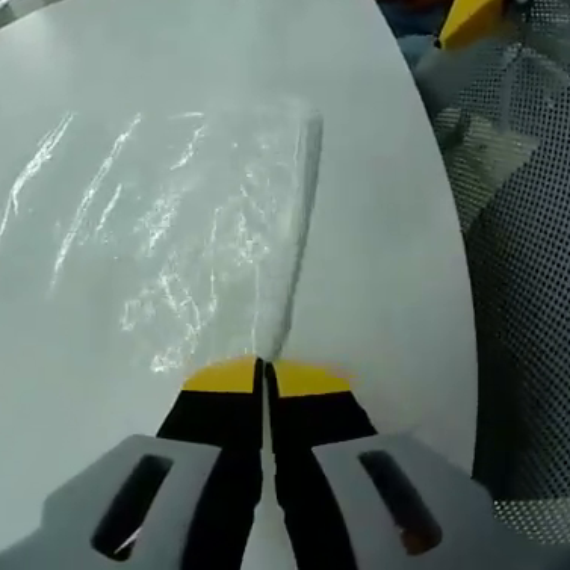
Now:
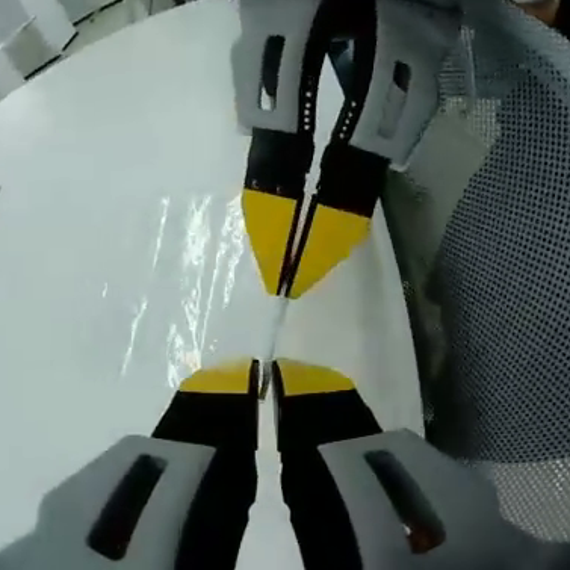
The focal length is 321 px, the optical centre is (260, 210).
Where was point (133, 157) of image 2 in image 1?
[145, 65]
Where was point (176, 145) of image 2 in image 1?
[197, 59]
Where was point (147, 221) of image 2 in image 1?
[141, 122]
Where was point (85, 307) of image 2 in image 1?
[35, 207]
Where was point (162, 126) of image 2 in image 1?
[186, 42]
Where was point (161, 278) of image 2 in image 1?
[138, 185]
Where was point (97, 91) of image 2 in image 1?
[124, 12]
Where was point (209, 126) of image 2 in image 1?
[240, 48]
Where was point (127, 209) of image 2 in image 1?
[122, 109]
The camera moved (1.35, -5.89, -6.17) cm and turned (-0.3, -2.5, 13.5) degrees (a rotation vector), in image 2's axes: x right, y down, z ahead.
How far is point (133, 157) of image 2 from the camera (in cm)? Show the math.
In image 1: (145, 65)
Lens distortion: too large to triangulate
Depth by eye ≈ 35.8 cm
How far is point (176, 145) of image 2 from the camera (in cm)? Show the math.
In image 1: (197, 59)
Lens distortion: too large to triangulate
Depth by eye ≈ 34.7 cm
